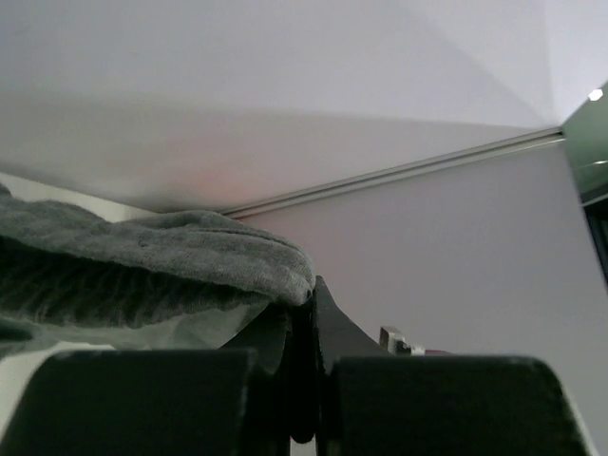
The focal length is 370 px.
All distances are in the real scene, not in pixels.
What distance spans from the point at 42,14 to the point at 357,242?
74.4 centimetres

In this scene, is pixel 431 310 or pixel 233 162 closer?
pixel 233 162

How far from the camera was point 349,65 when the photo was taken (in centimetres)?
42.5

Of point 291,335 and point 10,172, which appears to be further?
point 10,172

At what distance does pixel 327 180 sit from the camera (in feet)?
2.92

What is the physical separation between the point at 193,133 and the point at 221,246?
459 millimetres

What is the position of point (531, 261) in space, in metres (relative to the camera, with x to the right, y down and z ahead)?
(0.495, 0.073, 0.806)

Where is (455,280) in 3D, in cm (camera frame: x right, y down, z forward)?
(34.1, 11.9, 84.6)

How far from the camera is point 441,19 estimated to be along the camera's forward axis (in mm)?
379

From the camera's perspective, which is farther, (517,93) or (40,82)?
(517,93)

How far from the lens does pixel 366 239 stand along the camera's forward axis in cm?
91.7

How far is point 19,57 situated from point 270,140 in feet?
1.09

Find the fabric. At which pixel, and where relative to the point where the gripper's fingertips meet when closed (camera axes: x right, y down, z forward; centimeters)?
(142, 256), offset (-4.7, -0.9, -4.0)

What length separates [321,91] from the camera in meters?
0.47

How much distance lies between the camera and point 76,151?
0.52 meters

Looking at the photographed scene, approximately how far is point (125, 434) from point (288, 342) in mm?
52

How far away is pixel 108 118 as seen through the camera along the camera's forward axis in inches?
17.77

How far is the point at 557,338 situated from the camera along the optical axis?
2.543ft
